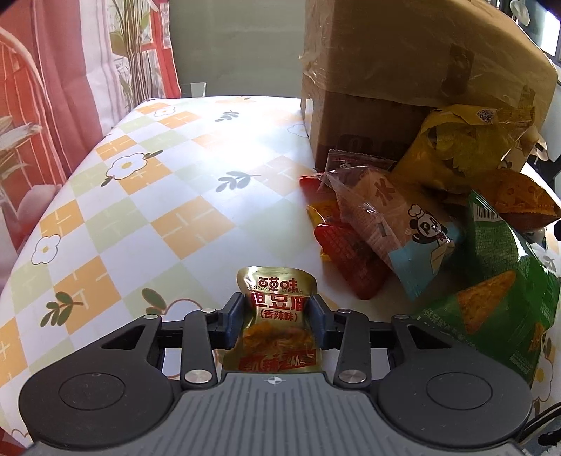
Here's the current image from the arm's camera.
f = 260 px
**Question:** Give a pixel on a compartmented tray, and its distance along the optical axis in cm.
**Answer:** not in frame

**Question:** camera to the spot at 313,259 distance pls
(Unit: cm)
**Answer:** roughly 19.6 cm

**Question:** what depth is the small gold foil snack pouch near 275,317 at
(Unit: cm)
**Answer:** roughly 12.0 cm

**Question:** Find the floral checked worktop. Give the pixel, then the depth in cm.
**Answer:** 140,218, 21.7 cm

